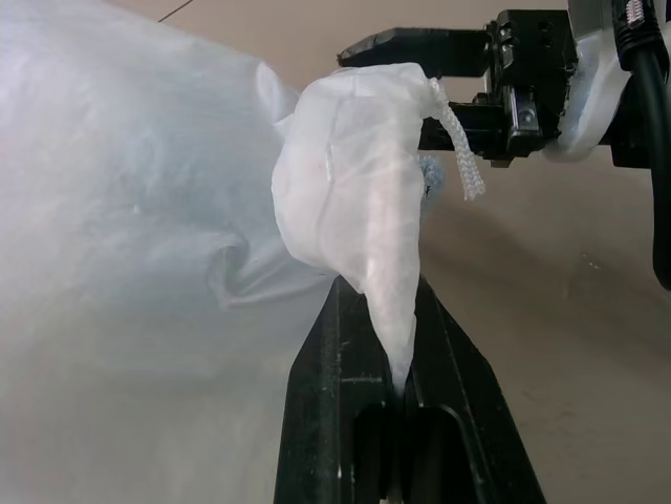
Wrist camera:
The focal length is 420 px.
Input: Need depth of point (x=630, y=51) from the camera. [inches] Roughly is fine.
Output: It's about 5 in away.
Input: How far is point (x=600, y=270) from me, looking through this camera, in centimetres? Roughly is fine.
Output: 27 cm from the camera.
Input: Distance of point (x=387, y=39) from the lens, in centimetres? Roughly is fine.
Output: Looks like 19 cm.
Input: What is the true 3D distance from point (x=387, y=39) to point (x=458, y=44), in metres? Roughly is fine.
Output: Straight line: 0.03 m.
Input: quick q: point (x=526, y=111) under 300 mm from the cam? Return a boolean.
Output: true
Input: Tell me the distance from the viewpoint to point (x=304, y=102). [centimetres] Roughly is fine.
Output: About 9 cm from the camera.
